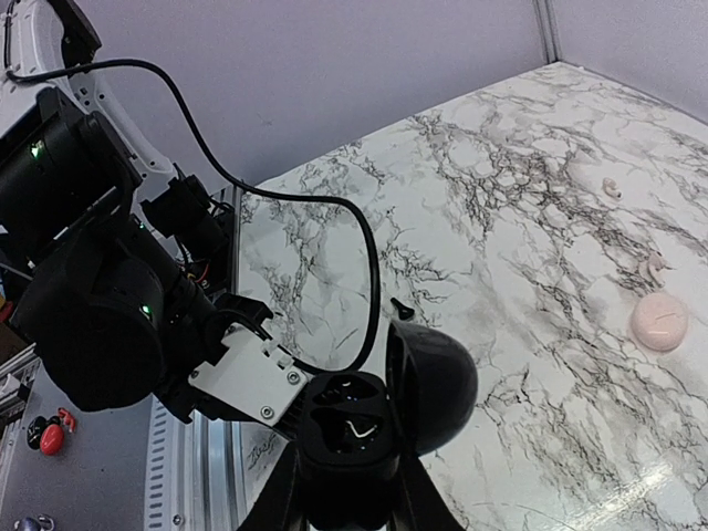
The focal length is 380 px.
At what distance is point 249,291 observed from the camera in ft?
1.539

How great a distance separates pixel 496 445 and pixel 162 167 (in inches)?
17.50

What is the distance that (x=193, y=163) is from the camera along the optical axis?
686 millimetres

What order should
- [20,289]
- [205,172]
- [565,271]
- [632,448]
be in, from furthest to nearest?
[20,289] > [205,172] > [565,271] > [632,448]

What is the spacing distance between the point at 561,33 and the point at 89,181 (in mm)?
863

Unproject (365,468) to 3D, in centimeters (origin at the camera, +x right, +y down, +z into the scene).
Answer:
(0.4, 4.0, 6.7)

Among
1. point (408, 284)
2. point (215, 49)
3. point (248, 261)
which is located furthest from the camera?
point (215, 49)

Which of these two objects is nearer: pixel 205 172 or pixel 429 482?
pixel 429 482

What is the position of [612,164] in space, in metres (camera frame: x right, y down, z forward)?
(0.329, -0.121, 0.377)

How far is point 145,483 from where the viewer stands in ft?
1.023

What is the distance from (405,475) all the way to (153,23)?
2.382 ft

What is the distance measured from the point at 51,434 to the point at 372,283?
0.491m

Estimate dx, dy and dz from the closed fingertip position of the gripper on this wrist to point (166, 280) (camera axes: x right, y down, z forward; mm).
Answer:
(-108, -41, 120)

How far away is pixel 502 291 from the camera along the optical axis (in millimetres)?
325

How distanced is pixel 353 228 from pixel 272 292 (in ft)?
0.420

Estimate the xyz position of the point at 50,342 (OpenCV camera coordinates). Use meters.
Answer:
(-0.122, 0.033, 0.124)

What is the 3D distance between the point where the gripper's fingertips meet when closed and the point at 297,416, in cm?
11.9

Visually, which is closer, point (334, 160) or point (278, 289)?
point (278, 289)

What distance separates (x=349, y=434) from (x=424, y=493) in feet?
0.072

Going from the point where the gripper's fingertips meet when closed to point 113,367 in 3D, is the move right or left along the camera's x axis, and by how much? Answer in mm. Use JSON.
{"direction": "left", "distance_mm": 100}

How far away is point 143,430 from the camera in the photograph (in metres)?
0.366

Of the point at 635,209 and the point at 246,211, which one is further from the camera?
the point at 246,211

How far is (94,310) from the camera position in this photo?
12.8 cm

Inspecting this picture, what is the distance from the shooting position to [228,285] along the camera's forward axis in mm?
494

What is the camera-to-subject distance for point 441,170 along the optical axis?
1.629ft

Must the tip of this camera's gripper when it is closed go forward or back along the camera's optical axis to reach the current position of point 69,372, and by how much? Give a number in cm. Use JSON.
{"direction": "forward", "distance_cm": 3.8}

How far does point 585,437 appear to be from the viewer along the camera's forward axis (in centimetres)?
20.8
